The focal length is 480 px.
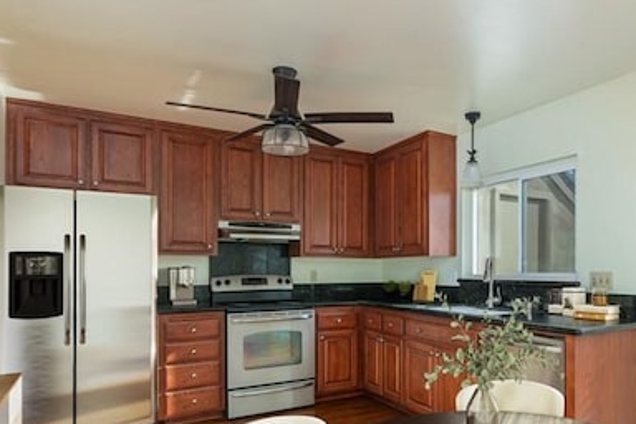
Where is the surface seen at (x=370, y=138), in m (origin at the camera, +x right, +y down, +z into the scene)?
(0.51, -0.67, 4.54)

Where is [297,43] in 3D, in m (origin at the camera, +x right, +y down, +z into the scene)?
(-0.09, -0.88, 2.71)

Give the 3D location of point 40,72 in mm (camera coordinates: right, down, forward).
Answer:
(-1664, -831, 3307)

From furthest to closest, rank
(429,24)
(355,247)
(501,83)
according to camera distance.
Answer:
(355,247) → (501,83) → (429,24)

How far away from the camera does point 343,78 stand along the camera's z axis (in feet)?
10.3

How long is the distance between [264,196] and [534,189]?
2.39 m

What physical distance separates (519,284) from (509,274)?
9.3 inches

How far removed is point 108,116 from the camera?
412 centimetres

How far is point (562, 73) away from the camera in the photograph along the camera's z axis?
2895 millimetres

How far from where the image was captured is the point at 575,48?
2.56 metres

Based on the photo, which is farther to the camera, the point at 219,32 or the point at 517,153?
the point at 517,153

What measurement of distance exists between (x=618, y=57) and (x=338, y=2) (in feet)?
5.36

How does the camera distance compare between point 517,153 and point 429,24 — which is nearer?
point 429,24

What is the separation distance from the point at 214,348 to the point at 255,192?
145cm

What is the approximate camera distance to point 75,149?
4023 mm

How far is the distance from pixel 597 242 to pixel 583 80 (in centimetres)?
105

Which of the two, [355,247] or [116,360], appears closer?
[116,360]

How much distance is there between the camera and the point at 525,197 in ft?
12.3

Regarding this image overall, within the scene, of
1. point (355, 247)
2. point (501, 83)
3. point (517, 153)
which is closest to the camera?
point (501, 83)

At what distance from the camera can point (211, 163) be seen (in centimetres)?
444

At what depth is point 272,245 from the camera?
4.90 metres

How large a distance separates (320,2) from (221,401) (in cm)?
310

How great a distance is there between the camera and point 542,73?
2.92m
